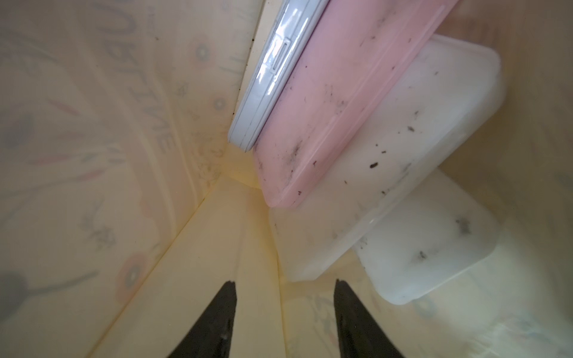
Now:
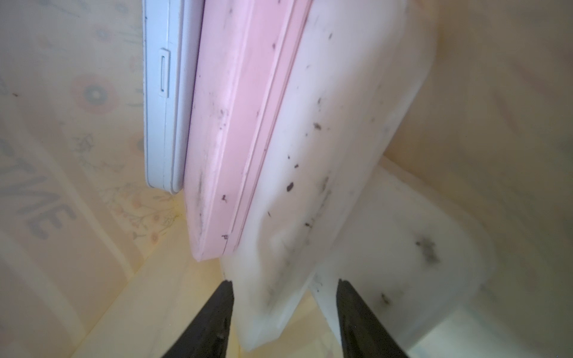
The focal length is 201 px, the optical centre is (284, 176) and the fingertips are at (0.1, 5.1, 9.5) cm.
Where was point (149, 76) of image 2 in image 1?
[267, 55]
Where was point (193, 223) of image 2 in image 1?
[277, 177]
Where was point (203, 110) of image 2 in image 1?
[310, 94]
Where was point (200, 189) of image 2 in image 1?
[295, 152]
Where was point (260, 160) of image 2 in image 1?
[347, 142]
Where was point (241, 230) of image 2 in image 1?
[310, 191]
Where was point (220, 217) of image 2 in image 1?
[305, 177]
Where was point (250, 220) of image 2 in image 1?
[321, 184]
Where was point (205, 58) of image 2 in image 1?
[320, 56]
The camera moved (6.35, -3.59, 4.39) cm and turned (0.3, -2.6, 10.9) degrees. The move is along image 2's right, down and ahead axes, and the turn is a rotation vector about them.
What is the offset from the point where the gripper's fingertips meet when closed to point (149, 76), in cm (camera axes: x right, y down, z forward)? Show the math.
In image 1: (267, 55)
Lens distortion: small
Without the rotation = (267, 55) rotated by (-0.3, 2.6, -10.9) degrees = (254, 62)
Disparity in x = 254 - 149 = 105 px
Pixels from centre = 254 - 284 = -30 px
Depth = (focal length × move right - pixels from centre × move ahead) / disparity = (201 × 6.35 - (-30) × 4.39) / 105 = (1276.35 - (-131.7)) / 105 = 1408.05 / 105 = 13.4 cm
Right of the camera ≈ -9.1 cm
Down from the camera ≈ -6.3 cm
From the fingertips = (right, down, depth) - fingertips = (-9.1, -6.3, 13.4) - (0.1, 5.1, 9.5) = (-9.2, -11.4, 3.9) cm
Would the fingertips close on that exact spot? no
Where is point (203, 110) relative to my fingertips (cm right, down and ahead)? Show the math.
In image 1: (310, 94)
Lens distortion: small
Without the rotation = (310, 94) rotated by (-0.3, 2.6, -10.9) degrees = (303, 90)
Disparity in x = 303 - 203 = 100 px
Pixels from centre = 303 - 284 = 19 px
Depth = (focal length × move right - pixels from centre × move ahead) / disparity = (201 × 6.35 - 19 × 4.39) / 100 = (1276.35 - 83.41) / 100 = 1192.94 / 100 = 11.9 cm
Right of the camera ≈ -4.9 cm
Down from the camera ≈ -3.7 cm
From the fingertips = (right, down, depth) - fingertips = (-4.9, -3.7, 11.9) - (0.1, 5.1, 9.5) = (-5.0, -8.8, 2.4) cm
Would the fingertips close on that exact spot? no
